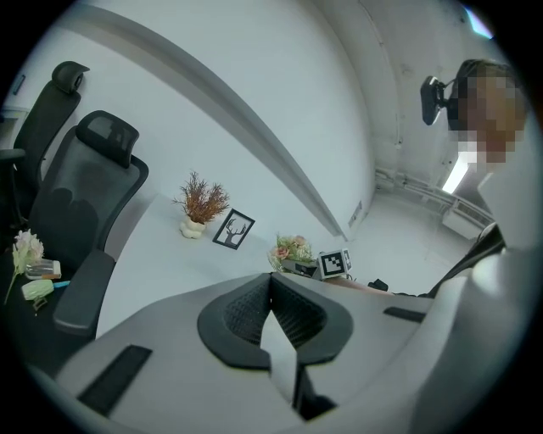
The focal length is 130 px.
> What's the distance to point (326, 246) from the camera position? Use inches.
95.6 inches
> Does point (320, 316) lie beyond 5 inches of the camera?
no
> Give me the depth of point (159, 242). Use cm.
34.4 centimetres
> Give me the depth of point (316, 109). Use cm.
86.7 centimetres
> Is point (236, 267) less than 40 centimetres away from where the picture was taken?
no
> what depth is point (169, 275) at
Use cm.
27.4 centimetres
